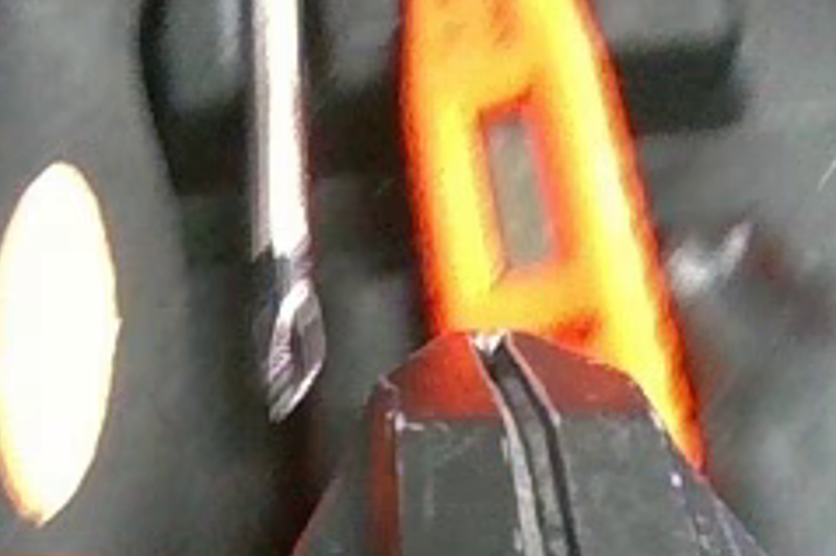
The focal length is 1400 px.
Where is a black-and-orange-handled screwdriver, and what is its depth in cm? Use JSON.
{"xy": [536, 239], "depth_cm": 10.8}
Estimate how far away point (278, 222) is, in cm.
11.7
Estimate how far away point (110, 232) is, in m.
0.112
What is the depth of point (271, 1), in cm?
12.7
